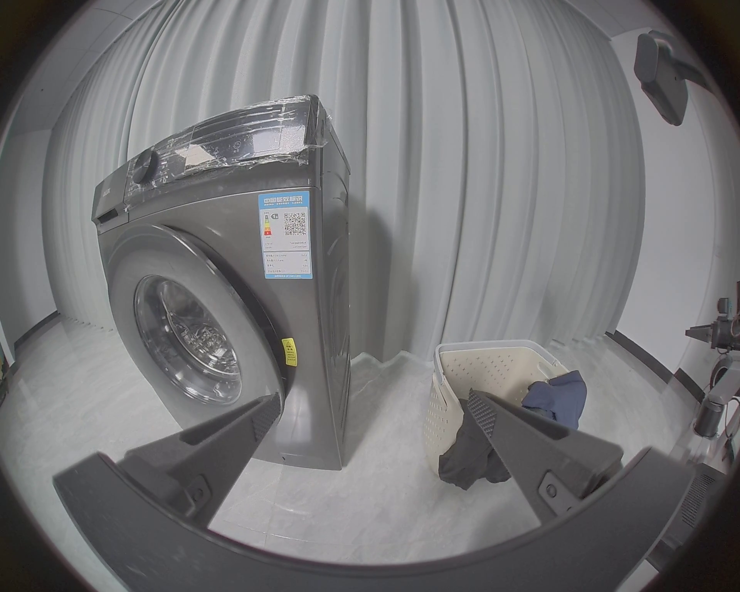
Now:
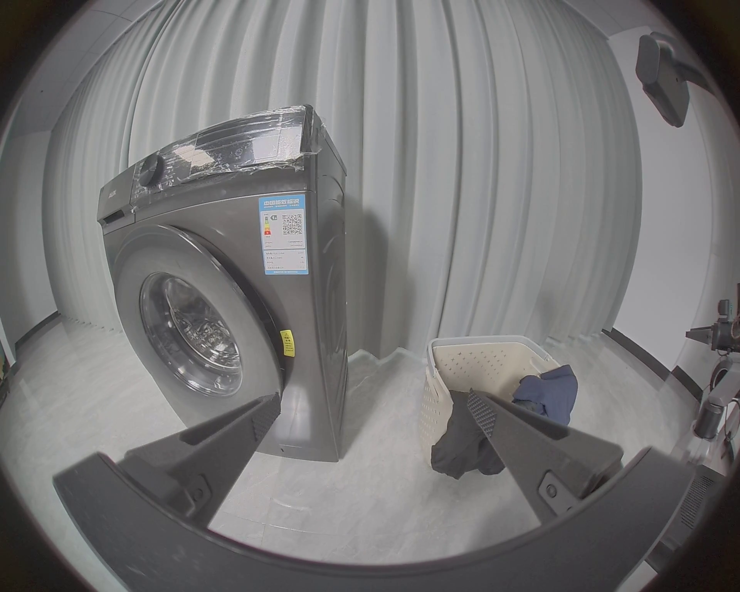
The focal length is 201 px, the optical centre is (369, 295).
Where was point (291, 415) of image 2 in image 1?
[292, 420]
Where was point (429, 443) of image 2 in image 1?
[436, 452]
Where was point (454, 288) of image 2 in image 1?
[459, 290]
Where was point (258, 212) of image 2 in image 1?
[257, 210]
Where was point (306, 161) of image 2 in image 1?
[310, 154]
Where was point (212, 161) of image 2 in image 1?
[208, 155]
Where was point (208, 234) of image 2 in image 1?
[204, 234]
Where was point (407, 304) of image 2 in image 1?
[411, 306]
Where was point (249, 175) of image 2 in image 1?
[249, 170]
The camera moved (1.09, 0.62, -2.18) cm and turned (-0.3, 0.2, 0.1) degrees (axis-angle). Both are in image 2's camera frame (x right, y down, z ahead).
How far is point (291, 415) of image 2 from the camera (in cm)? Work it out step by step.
Same point in image 1: (292, 420)
Lens distortion: too large to triangulate
Depth ≈ 40.0 cm
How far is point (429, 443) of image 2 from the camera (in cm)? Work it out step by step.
Same point in image 1: (436, 452)
Lens distortion: too large to triangulate
Depth ≈ 49.1 cm
